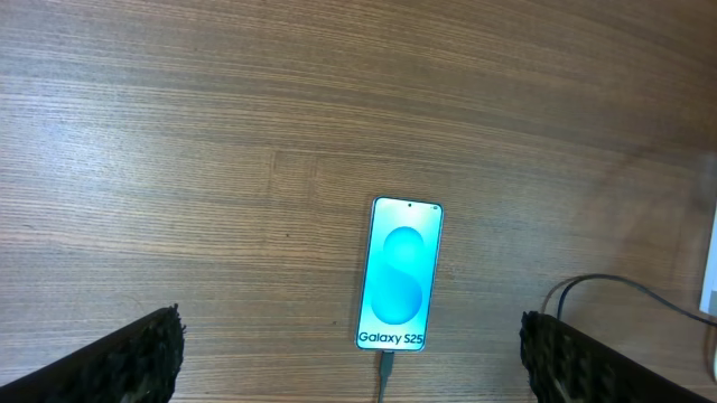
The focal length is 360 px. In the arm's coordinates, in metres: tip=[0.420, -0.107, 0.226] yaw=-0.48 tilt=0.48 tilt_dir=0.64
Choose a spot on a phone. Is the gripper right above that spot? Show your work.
Phone: pixel (407, 219)
Spot straight below the gripper: (298, 233)
Error right in the image ≈ 0.101 m
Error up in the image ≈ 0.012 m
Image right, in the arm's axes = (cos(yaw), sin(yaw)) = (cos(-0.48), sin(-0.48)) = (0.887, -0.462)
Image up, in the arm's axes = (-sin(yaw), cos(yaw)) = (0.462, 0.887)
Move = error right × image right + error up × image up = 0.101 × (0.887, -0.462) + 0.012 × (0.462, 0.887) = (0.095, -0.036) m
Target = tip + move = (0.420, -0.107) + (0.095, -0.036) = (0.515, -0.143) m
Distance to move = √(0.095² + (-0.036)²) = 0.102 m
Lined up (within 0.02 m)? 0.102 ≥ 0.02, so no
